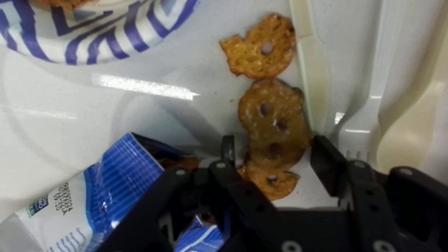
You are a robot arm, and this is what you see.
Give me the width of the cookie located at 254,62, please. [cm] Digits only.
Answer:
4.1
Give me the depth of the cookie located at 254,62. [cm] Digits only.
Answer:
14.9
